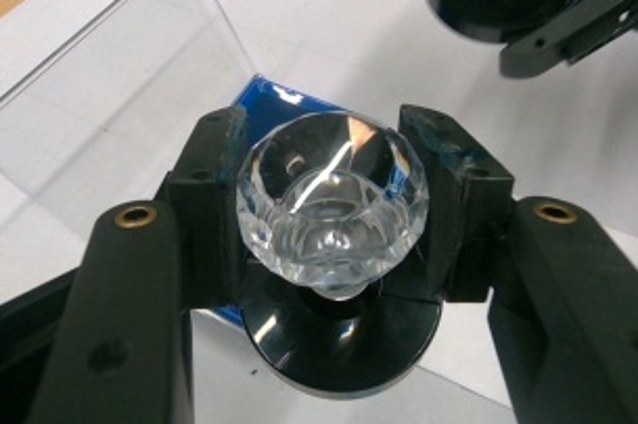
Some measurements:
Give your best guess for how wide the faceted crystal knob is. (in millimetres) Just about 39mm.
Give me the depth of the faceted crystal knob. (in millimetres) 98mm from the camera.
